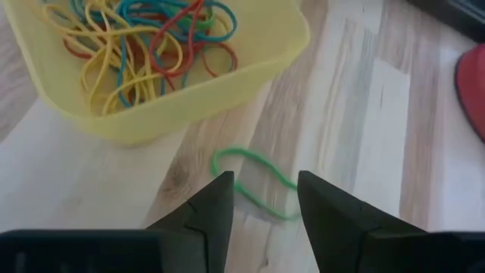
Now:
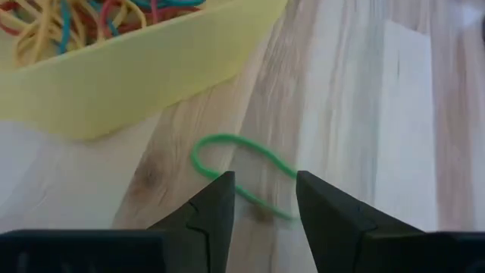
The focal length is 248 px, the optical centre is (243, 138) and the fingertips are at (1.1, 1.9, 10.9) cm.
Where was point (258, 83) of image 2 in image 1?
[266, 107]
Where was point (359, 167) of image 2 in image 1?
[341, 179]
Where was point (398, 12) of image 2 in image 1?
[387, 52]
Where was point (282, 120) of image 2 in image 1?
[283, 139]
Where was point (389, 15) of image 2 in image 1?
[378, 54]
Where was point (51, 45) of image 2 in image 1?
[110, 70]
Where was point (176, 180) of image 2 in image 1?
[198, 181]
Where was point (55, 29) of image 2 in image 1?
[114, 58]
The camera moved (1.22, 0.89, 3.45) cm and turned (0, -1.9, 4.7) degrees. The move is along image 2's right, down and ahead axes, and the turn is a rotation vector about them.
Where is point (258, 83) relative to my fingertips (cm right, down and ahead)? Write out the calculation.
In image 1: (266, 107)
Lens distortion: small
Without the rotation = (266, 107) rotated by (0, 1.9, -4.7) degrees = (272, 105)
Disparity in y = 105 - 83 = 22 px
Pixels from centre = 105 - 138 = -33 px
Depth = (focal length × move down - pixels from centre × move ahead) / disparity = (248 × 0.89 - (-33) × 3.45) / 22 = (220.72 - (-113.85)) / 22 = 334.57 / 22 = 15.2 cm
Right of the camera = (x - centre x) × depth / focal length = (258 - 243) × 15.2 / 248 = 0.9 cm
Down from the camera = (y - centre y) × depth / focal length = (83 - 138) × 15.2 / 248 = -3.4 cm
Offset = (right, down, depth) - fingertips = (0.9, -3.4, 15.2) - (1.1, 1.9, 10.9) = (-0.2, -5.3, 4.3) cm
Between the fingers? no
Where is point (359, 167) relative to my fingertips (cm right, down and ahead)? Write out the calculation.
In image 1: (341, 179)
Lens distortion: small
Without the rotation = (341, 179) rotated by (0, 1.9, -4.7) degrees = (354, 171)
Disparity in x = 354 - 359 = -5 px, too small to triangulate
Estimated depth ≈ 15.0 cm
Right of the camera = (x - centre x) × depth / focal length = (359 - 243) × 15.0 / 248 = 7.0 cm
Down from the camera = (y - centre y) × depth / focal length = (167 - 138) × 15.0 / 248 = 1.8 cm
Offset = (right, down, depth) - fingertips = (7.0, 1.8, 15.0) - (1.1, 1.9, 10.9) = (5.9, -0.1, 4.1) cm
Between the fingers? no
